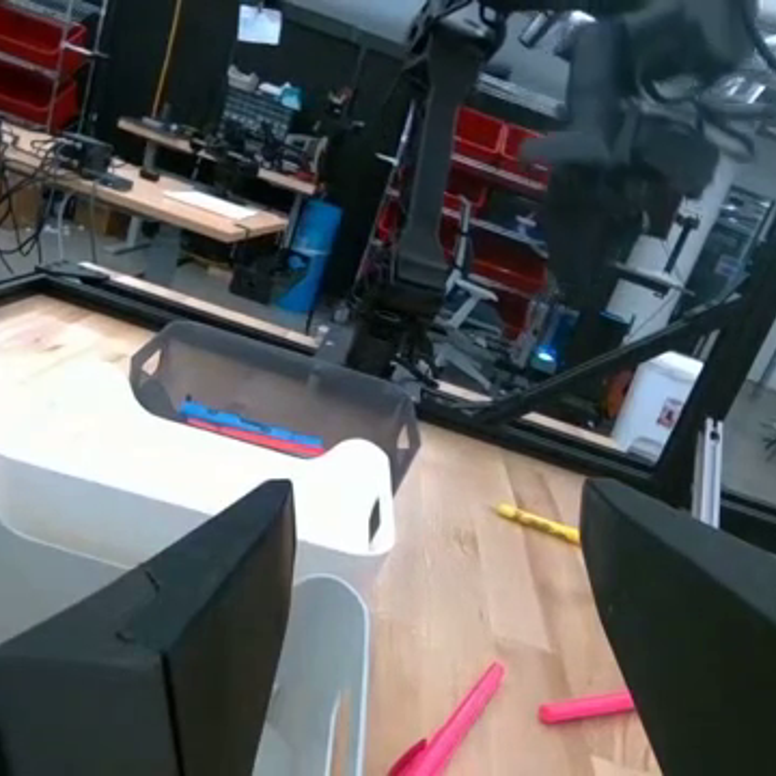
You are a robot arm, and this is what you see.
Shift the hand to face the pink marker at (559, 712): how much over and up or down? Right: 0.086 meters; down: 0.236 meters
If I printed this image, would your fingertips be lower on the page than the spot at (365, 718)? No
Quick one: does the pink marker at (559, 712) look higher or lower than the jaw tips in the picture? Lower
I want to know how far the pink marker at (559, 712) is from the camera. Approx. 0.379 meters
